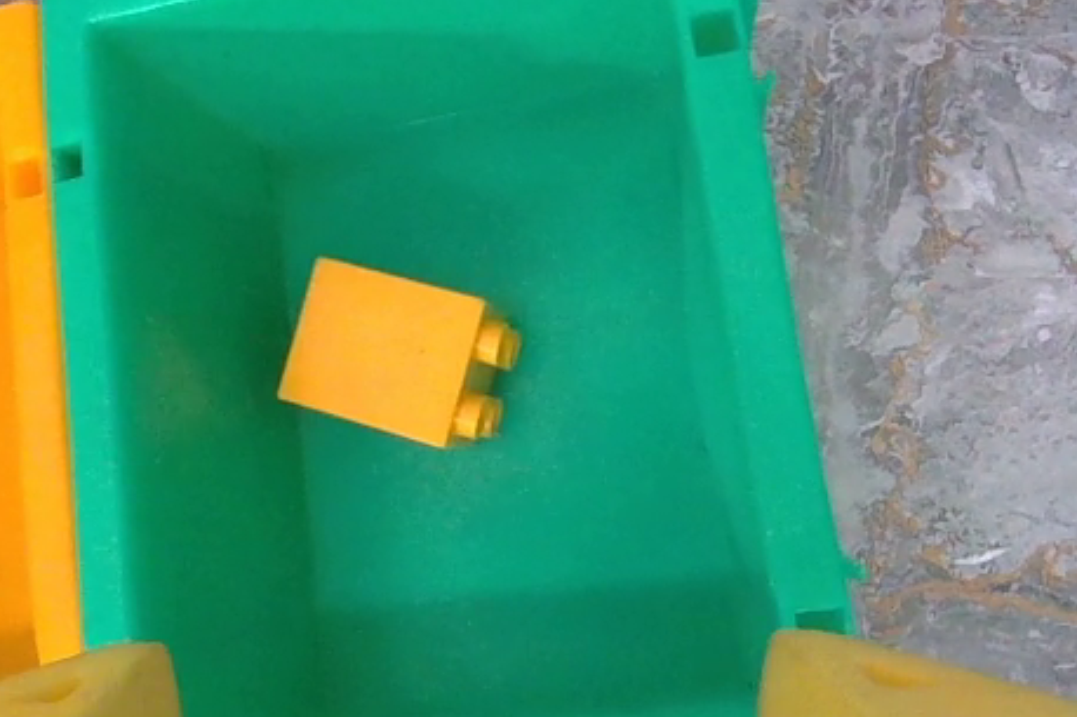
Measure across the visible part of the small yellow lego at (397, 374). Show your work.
Real size ≈ 3.1 cm
Edges: (382, 428), (423, 286)
Apparent size = √((423 − 382)² + (428 − 286)²) = 148 px
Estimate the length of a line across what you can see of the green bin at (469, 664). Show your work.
Real size ≈ 11.7 cm
Edges: (76, 460), (796, 346)
Apparent size = √((796 − 76)² + (460 − 346)²) = 729 px
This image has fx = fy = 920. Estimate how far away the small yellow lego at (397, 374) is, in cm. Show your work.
Distance = focal length × real size / apparent size = 920 × 3.1 / 148 = 19.3 cm
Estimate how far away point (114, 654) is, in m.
0.085
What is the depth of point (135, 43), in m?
0.171
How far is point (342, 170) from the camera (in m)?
0.230
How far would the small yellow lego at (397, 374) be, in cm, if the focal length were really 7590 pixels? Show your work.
Distance = focal length × real size / apparent size = 7590 × 3.1 / 148 = 159.0 cm
